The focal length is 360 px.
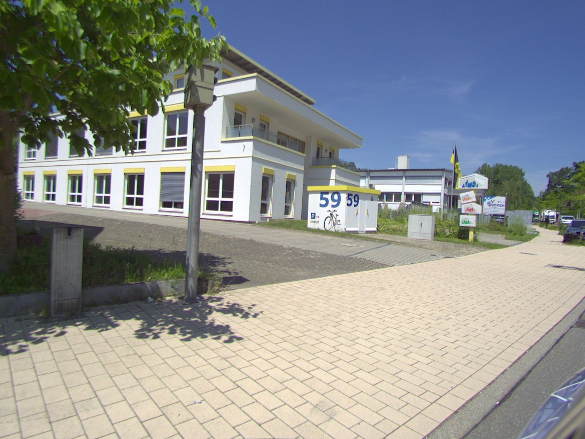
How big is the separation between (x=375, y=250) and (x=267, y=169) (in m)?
9.62

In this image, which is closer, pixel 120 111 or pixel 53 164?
pixel 120 111

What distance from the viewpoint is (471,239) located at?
1738 centimetres

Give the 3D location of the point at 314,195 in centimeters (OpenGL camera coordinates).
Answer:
(106, 113, -1759)

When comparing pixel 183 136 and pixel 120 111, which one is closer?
pixel 120 111

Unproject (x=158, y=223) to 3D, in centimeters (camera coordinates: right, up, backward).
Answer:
(-571, -17, -1515)

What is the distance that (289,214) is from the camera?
2250 centimetres

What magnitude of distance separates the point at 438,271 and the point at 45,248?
8.54 m

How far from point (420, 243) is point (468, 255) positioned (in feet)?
8.31

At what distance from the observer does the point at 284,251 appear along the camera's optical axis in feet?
33.1

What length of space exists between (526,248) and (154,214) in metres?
19.1

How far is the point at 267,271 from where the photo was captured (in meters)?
7.53

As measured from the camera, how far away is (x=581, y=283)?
27.6ft

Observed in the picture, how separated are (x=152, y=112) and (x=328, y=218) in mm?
13773

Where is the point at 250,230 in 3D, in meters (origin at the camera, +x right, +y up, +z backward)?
(-1.78, -0.44, -15.15)

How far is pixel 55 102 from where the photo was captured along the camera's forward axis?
12.3ft

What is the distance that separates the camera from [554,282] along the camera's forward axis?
8.27 m

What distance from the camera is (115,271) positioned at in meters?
5.46

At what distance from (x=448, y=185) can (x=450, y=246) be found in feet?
129

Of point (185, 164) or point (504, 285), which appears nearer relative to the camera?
point (504, 285)

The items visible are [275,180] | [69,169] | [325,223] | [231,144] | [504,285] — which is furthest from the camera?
[69,169]

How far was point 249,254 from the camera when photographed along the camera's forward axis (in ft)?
31.6

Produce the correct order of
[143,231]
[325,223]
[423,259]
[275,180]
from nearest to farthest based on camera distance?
[423,259] < [143,231] < [325,223] < [275,180]
